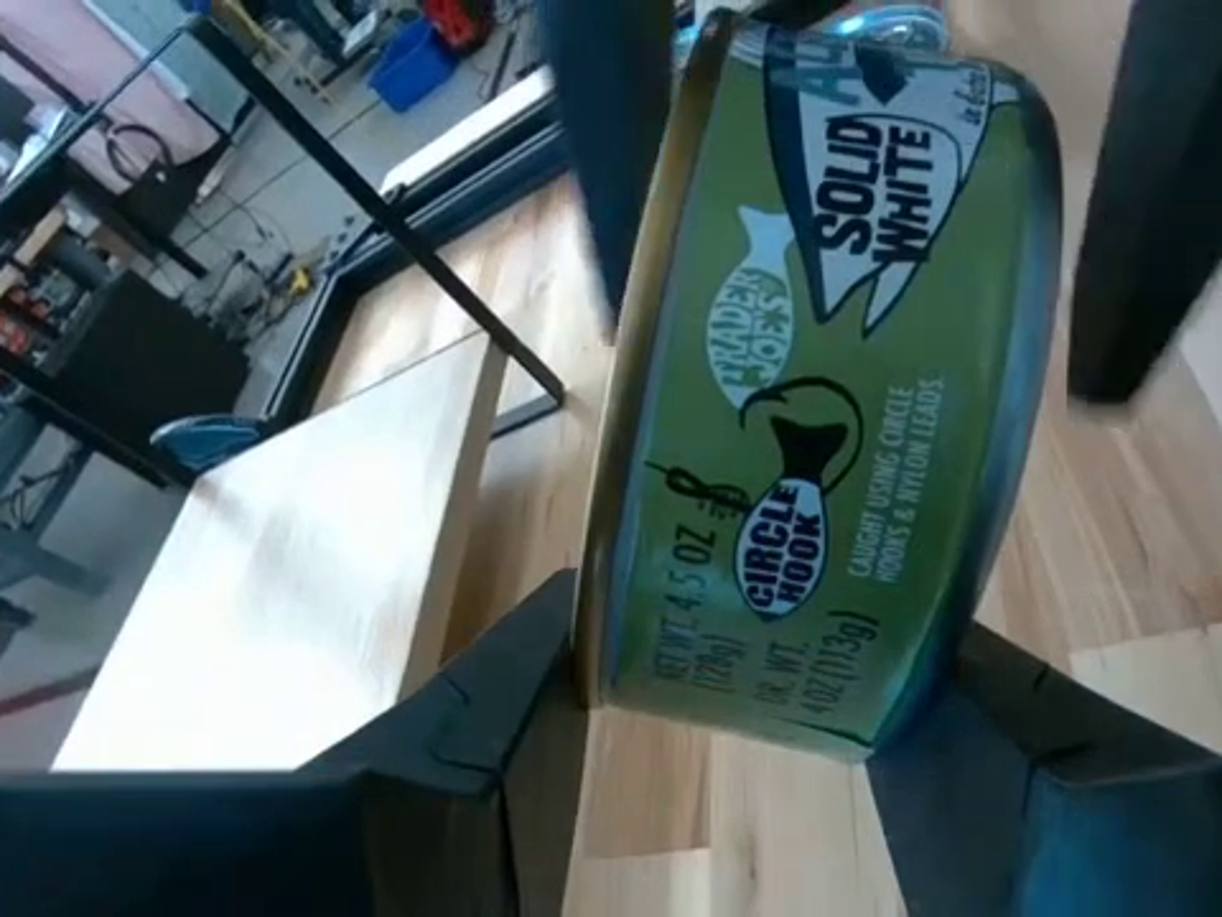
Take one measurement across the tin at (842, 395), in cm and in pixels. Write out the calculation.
Physical size ≈ 3.4 cm
Opposite edges: (620, 351), (1027, 432)
Size in pixels = sqrt((1027 - 620)^2 + (432 - 351)^2) = 415 px
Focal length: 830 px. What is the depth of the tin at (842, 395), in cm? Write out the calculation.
Depth = focal length * physical size / size in pixels = 830 * 3.4 / 415 = 6.8 cm
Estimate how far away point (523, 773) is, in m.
0.07
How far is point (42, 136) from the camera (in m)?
3.70
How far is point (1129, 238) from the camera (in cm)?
8.3
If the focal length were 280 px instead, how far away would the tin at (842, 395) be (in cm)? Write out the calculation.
Depth = focal length * physical size / size in pixels = 280 * 3.4 / 415 = 2.3 cm
